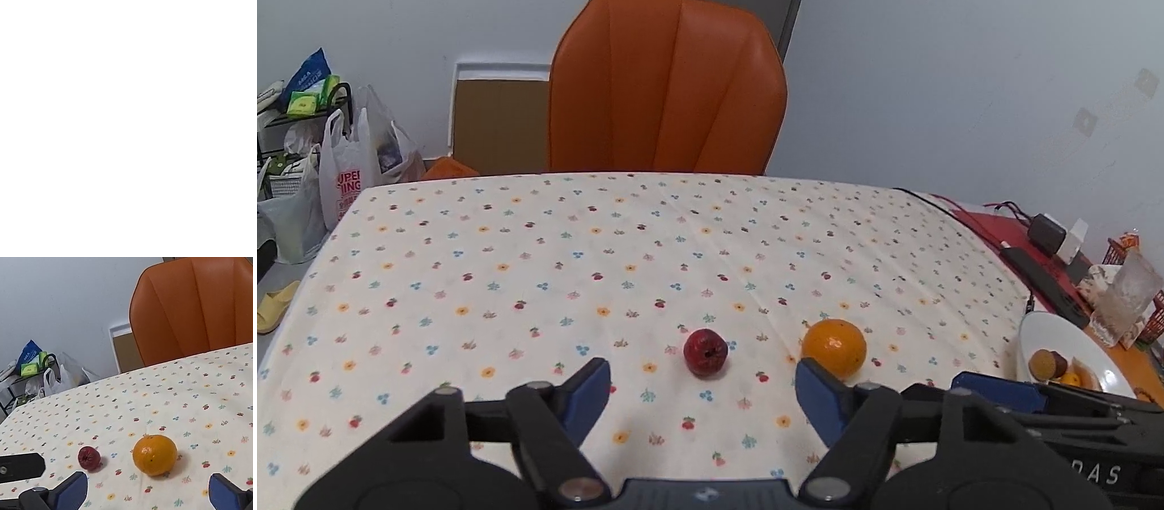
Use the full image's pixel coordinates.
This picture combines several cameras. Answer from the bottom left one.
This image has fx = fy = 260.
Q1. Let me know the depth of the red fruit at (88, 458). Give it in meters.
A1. 0.270 meters.

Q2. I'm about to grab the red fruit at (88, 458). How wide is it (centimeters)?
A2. 2.4 centimeters.

